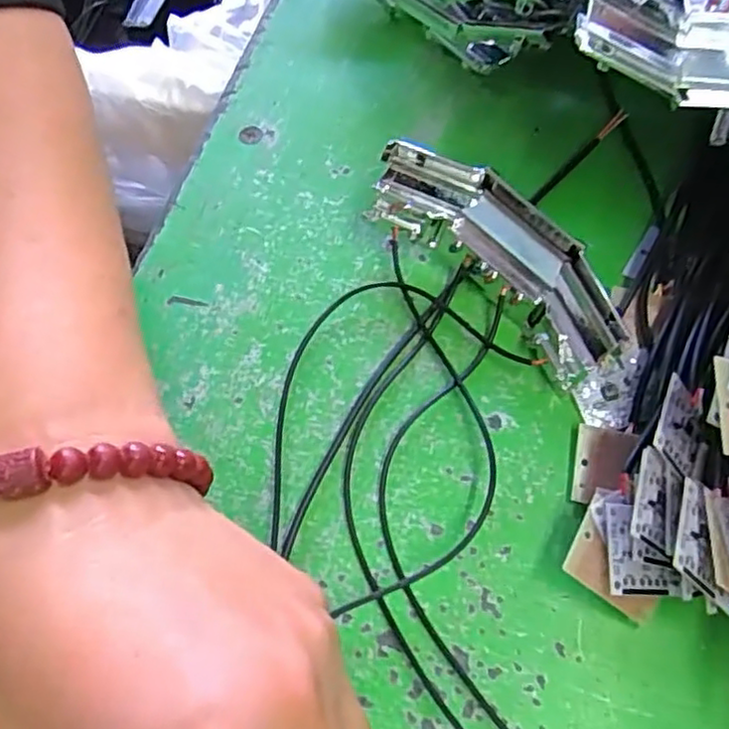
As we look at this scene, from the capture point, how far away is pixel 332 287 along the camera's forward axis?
0.818 ft

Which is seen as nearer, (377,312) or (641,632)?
(641,632)

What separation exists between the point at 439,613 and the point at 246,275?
136mm

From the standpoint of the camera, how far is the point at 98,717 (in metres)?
0.129

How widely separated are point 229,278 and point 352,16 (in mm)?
140

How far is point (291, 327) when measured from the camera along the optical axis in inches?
9.57

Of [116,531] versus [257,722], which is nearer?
[257,722]

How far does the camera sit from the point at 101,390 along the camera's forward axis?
176 millimetres

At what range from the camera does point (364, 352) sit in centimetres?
23.9

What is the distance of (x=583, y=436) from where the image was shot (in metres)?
0.219

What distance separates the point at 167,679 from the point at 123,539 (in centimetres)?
3.4

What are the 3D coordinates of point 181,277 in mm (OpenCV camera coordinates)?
(-69, -33, 255)

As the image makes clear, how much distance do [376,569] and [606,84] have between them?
212mm

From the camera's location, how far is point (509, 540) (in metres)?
0.211

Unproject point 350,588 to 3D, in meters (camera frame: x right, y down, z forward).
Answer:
(-0.004, 0.068, 0.207)

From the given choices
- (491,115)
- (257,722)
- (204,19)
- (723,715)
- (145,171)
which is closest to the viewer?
(257,722)

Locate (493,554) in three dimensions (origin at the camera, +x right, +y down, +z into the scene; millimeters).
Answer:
(40, 59, 209)

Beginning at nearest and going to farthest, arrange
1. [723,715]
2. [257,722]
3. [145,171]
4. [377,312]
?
1. [257,722]
2. [723,715]
3. [377,312]
4. [145,171]

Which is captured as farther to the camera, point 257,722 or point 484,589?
point 484,589

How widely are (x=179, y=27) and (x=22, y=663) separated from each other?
0.301 metres

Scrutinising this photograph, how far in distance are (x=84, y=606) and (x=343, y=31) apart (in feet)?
0.849

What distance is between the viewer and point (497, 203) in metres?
0.230

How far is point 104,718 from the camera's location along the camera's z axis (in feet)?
0.424
